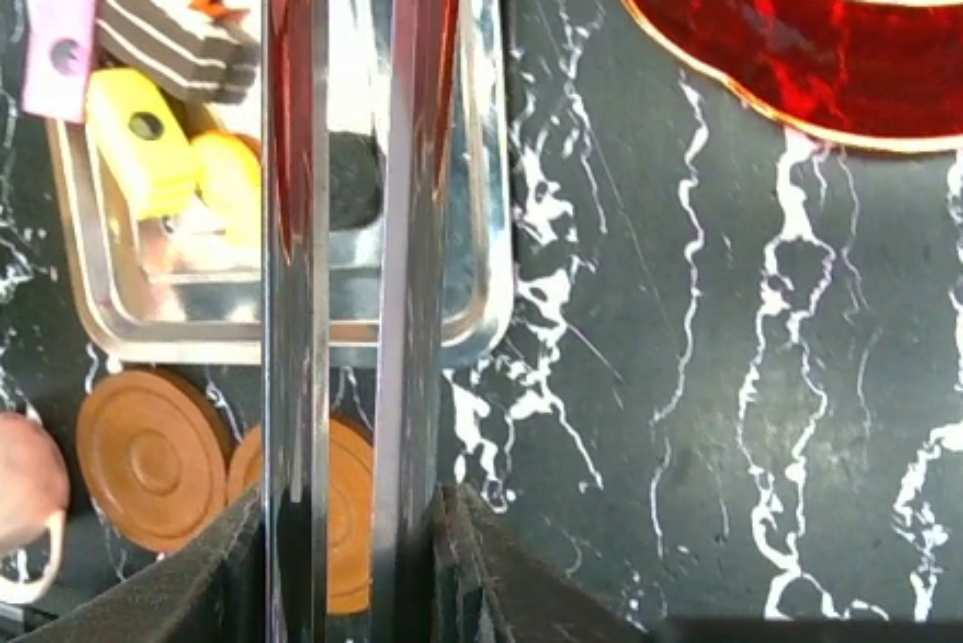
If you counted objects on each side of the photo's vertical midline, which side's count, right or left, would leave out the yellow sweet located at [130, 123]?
right
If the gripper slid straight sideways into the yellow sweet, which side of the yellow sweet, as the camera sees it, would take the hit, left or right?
right
